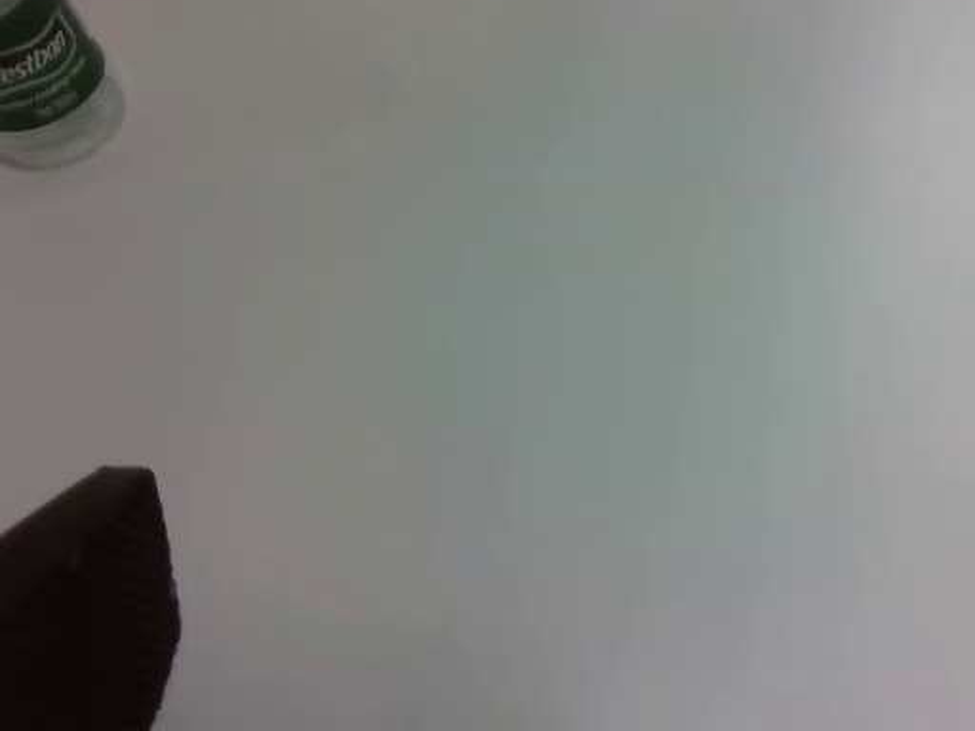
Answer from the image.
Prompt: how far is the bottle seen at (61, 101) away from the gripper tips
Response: 13.5 inches

